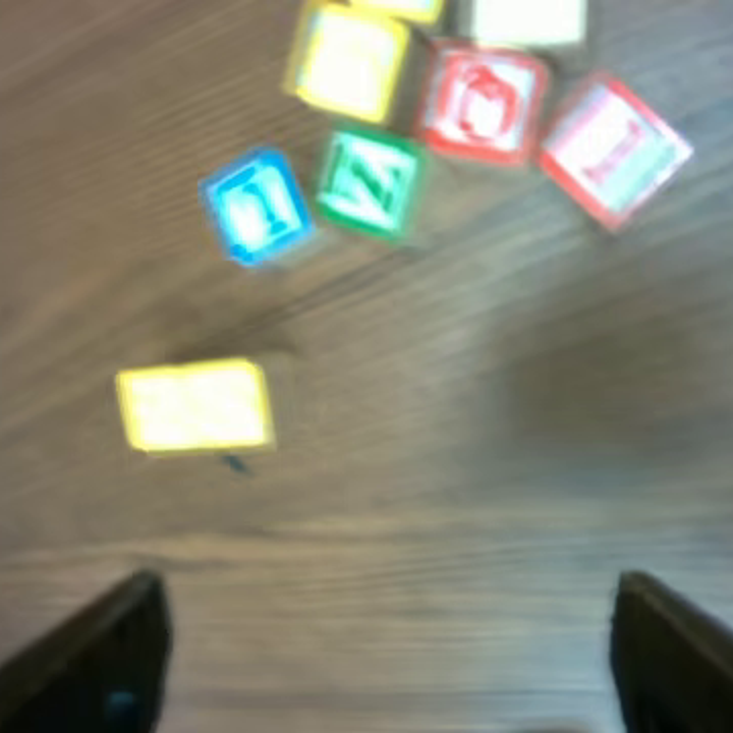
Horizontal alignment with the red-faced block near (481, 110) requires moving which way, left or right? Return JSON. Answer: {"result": "right"}
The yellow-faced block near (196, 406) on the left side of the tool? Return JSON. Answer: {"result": true}
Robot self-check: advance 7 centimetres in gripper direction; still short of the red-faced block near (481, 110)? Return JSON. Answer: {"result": true}
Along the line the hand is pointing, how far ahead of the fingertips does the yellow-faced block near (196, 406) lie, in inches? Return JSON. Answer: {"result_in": 5.5}
